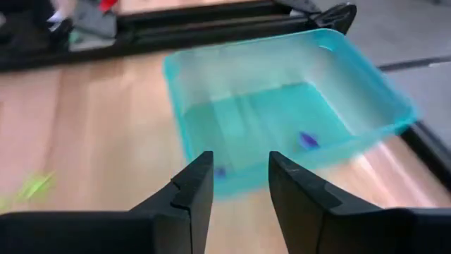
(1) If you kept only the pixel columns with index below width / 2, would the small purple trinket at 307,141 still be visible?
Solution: no
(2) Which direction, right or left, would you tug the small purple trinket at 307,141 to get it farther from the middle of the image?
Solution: right
